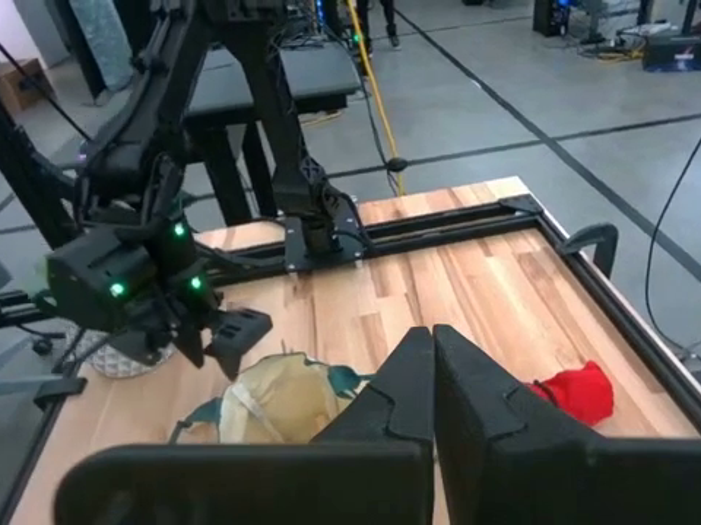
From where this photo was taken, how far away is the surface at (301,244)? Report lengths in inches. 31.7
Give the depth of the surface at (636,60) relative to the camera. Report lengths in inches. 153.6
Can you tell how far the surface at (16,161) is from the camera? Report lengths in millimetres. 635
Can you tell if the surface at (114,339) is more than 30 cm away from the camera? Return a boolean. True
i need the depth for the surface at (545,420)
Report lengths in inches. 2.4
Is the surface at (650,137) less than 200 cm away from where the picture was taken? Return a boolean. False
